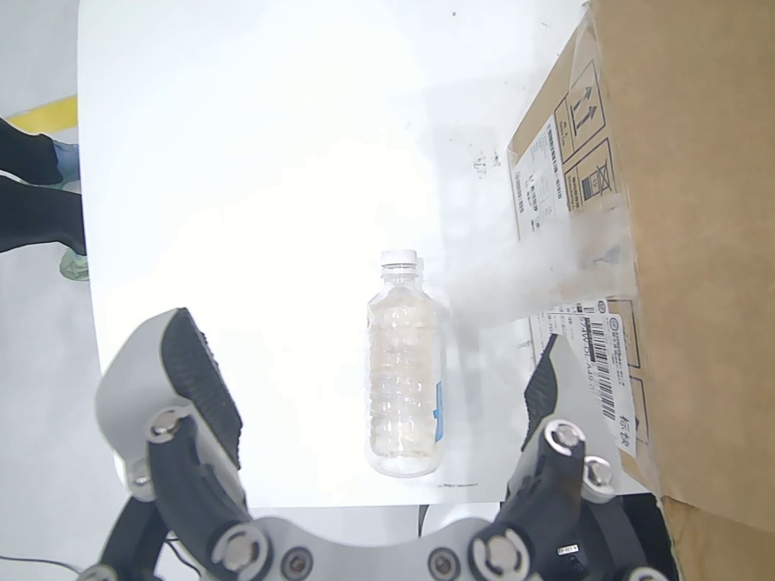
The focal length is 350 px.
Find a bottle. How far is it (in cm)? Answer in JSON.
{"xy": [404, 340], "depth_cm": 25.5}
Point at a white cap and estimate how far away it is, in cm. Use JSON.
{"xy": [401, 260], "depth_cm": 28.9}
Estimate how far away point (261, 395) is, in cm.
33.8
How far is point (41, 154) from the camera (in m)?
0.869
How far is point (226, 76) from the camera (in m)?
0.323
